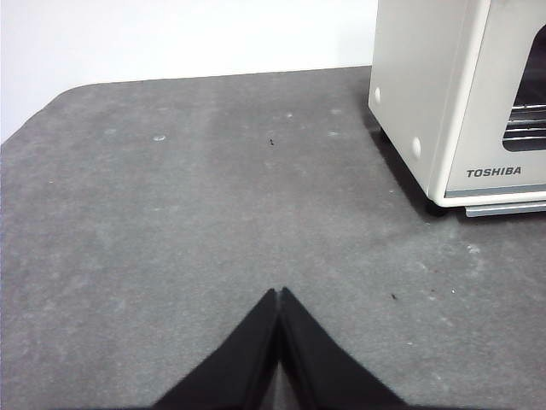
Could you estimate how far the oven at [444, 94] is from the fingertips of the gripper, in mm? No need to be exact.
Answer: 214
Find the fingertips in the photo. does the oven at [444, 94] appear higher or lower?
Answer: higher
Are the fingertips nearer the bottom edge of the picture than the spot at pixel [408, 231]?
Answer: yes
